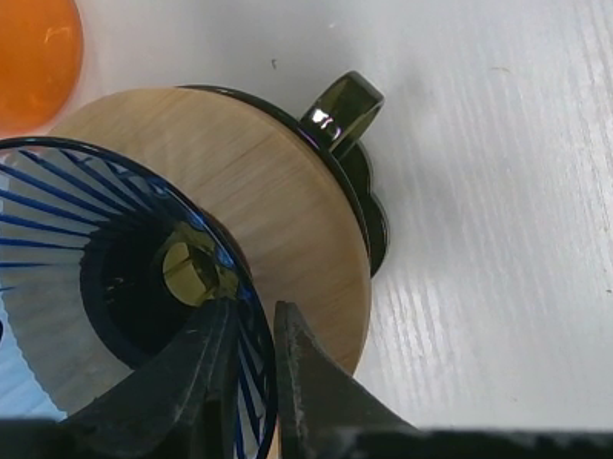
Camera-to-spot at pixel (398, 404) range?

It's 10.4 inches away.

Camera-to-spot at pixel (575, 43) range?

It's 8.7 inches away.

Camera-to-spot at pixel (501, 138) range?

It's 9.2 inches away.

Camera-to-spot at pixel (513, 188) range?

It's 9.3 inches away.

Camera-to-spot at pixel (344, 126) range?

It's 6.9 inches away.

Camera-to-spot at pixel (515, 358) range?

It's 9.7 inches away.

What's the z-distance of the spot at pixel (231, 132) from the camera?

I'd say 6.3 inches.

what is distance between the spot at pixel (575, 43) and the spot at pixel (398, 404)

Roughly 6.3 inches in a straight line.

